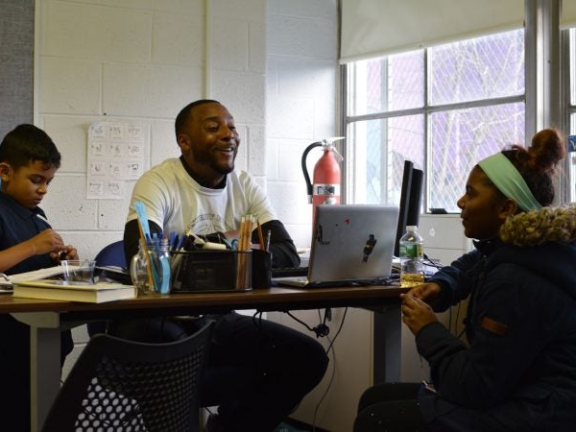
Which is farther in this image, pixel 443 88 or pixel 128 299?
pixel 443 88

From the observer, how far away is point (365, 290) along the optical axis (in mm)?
1959

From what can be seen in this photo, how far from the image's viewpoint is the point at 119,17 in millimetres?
3358

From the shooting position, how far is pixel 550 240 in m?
1.53

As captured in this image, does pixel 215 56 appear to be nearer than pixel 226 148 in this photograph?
No

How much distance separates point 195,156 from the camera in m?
2.65

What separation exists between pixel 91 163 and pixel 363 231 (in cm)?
170

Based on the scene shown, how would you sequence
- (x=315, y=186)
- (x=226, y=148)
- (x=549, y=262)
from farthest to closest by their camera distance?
(x=315, y=186)
(x=226, y=148)
(x=549, y=262)

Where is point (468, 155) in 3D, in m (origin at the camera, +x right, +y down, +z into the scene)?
(0.85, -0.29, 3.41)

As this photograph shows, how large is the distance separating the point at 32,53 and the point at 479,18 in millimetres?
2021

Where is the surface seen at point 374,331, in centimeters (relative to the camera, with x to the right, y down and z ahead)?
(29, 38, 241)

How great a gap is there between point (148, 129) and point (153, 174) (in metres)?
0.91

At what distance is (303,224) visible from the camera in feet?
12.8

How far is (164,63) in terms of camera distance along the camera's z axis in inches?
136

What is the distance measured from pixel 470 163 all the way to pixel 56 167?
1.92 meters

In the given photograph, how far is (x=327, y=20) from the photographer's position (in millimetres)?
3983

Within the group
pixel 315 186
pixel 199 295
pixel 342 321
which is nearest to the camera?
pixel 199 295

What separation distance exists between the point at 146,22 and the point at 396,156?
1.44 m

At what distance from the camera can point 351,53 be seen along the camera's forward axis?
3.94 metres

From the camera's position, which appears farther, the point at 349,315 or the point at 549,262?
the point at 349,315

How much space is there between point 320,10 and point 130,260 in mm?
2222

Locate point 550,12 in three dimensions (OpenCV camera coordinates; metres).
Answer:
(1.12, -0.87, 3.10)

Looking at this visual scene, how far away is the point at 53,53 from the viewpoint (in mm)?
3221
